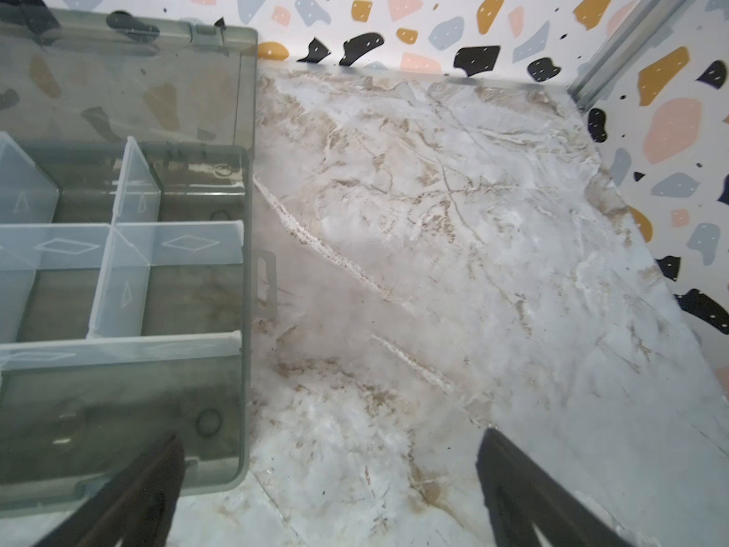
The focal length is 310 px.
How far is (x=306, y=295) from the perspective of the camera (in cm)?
23.2

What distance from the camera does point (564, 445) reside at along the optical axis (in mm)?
238

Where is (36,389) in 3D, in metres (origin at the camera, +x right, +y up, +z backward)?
(-0.197, -0.065, -0.164)

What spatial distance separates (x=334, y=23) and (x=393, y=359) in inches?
13.34

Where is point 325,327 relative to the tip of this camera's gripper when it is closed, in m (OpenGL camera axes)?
(-0.020, 0.012, -0.132)

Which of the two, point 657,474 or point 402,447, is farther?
point 657,474

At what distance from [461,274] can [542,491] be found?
0.686 ft

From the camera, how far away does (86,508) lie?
0.195 feet

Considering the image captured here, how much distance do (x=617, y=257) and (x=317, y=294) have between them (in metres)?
0.295

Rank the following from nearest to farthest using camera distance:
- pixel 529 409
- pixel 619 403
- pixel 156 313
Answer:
pixel 156 313 < pixel 529 409 < pixel 619 403

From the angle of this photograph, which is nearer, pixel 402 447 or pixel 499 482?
pixel 499 482

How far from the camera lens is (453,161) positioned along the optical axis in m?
0.326

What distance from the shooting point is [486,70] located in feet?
1.370

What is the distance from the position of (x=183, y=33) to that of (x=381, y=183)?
26.4 centimetres

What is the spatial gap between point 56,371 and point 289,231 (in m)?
0.175

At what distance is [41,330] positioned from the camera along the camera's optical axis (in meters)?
0.175

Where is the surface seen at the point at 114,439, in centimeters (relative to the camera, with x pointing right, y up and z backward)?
(-14.9, -9.2, -16.7)

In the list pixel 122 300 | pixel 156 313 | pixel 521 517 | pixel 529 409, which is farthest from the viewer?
pixel 529 409

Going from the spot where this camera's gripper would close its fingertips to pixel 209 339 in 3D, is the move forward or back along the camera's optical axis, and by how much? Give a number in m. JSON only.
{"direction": "forward", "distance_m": 0.056}

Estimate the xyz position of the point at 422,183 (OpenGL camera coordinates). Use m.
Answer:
(0.054, 0.081, -0.305)

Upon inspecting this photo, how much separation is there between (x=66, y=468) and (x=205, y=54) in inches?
13.89

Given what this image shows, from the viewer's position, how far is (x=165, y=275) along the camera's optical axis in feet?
0.680

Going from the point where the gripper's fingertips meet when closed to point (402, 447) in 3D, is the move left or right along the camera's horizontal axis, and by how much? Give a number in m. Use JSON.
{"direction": "right", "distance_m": 0.034}

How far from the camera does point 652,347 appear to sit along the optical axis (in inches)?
11.48

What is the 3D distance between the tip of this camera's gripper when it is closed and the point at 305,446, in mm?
116

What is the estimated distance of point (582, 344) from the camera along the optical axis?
0.276 m

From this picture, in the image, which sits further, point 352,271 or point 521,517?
point 352,271
